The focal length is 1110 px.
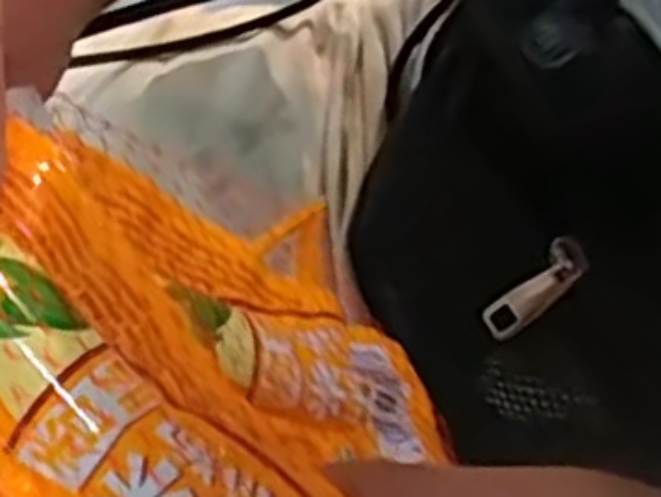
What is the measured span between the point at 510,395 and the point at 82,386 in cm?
24.4

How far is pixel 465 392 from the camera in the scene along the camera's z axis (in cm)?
39.9

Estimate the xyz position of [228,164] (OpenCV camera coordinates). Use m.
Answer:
(-0.043, -0.035, 0.467)

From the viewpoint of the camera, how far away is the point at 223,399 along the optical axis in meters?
0.172

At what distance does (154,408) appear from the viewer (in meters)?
0.156

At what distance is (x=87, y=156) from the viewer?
9.03 inches

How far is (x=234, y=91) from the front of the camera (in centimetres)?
47.1

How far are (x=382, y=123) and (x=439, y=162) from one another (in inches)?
1.91

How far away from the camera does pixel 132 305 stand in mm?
177

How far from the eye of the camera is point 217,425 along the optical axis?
0.167 m

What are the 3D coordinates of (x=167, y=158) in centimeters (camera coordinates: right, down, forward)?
(-6.7, -3.7, 45.8)

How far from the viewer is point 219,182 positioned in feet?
1.528

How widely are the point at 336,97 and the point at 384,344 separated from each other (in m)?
0.206

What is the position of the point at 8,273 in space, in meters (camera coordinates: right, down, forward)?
(-0.048, 0.003, 0.160)

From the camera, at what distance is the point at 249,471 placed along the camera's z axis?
0.165 meters

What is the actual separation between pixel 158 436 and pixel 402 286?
27.8 cm
